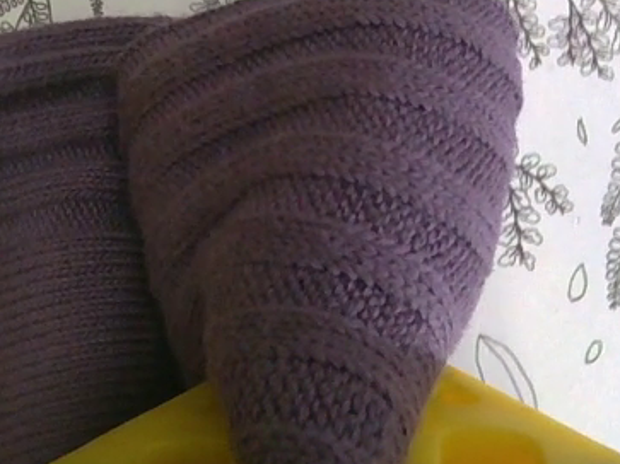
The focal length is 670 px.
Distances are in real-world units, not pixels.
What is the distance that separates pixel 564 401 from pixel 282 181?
0.280 ft

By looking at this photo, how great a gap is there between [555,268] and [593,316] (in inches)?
0.46

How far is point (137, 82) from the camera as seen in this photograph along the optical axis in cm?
8.9

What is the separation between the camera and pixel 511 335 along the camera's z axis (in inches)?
4.98

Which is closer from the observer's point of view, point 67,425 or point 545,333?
point 67,425

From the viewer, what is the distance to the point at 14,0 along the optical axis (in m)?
0.118

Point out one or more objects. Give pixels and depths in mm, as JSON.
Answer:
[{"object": "dark purple sock", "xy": [335, 179], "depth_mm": 67}]

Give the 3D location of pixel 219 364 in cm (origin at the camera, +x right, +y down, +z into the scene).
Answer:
(-0.9, 1.2, 6.5)

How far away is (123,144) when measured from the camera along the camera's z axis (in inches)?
3.54

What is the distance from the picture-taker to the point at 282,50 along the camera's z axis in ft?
0.261

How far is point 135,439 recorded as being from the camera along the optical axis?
0.076 m

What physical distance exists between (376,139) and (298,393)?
26mm

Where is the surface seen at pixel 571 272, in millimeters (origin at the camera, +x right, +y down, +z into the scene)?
(50, 8, 127)

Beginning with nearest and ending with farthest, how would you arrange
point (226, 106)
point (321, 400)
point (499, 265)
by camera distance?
1. point (321, 400)
2. point (226, 106)
3. point (499, 265)

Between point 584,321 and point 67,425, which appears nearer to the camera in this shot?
point 67,425

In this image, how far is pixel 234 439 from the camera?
63 mm

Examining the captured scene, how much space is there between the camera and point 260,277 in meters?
0.065

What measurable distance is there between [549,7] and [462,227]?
0.078m
